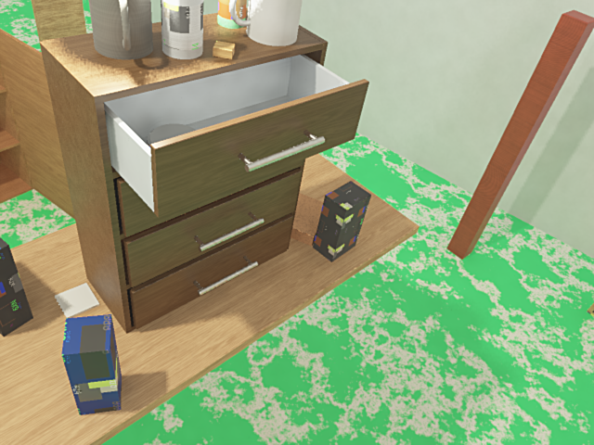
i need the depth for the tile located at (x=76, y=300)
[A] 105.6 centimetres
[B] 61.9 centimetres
A
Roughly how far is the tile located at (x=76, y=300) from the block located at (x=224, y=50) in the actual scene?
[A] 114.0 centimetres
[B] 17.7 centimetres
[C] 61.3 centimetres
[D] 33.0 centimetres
C
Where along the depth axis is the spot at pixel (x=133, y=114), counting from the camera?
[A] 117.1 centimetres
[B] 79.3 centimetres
B
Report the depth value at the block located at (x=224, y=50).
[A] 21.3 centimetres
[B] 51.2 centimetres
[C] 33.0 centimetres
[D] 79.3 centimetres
D
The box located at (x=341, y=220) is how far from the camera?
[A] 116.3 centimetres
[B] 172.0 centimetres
A
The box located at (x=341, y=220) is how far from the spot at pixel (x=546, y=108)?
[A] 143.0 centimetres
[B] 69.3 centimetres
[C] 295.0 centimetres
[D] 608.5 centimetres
A
